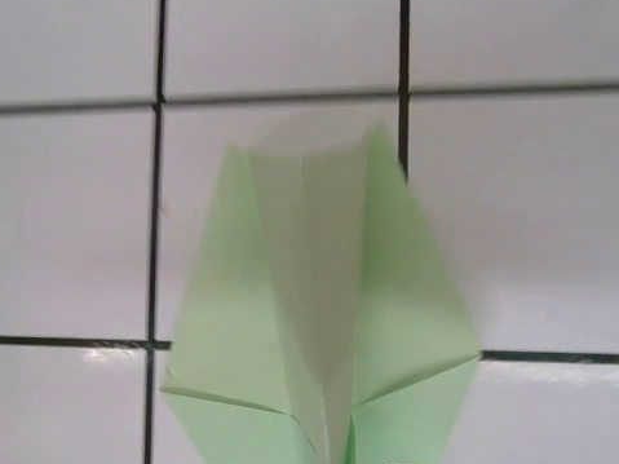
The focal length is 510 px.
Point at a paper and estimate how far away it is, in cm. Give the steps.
Position in the image: (325, 353)
Endpoints: (178, 321), (460, 401)
Span in pixels = √((460 − 178)² + (401 − 321)²) = 293 px
Actual span ≈ 11.4 cm
Distance = focal length × actual span / span in pixels = 510 × 11.4 / 293 = 19.8 cm
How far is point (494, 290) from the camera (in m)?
0.190
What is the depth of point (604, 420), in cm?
18.3
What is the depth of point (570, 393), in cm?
18.5
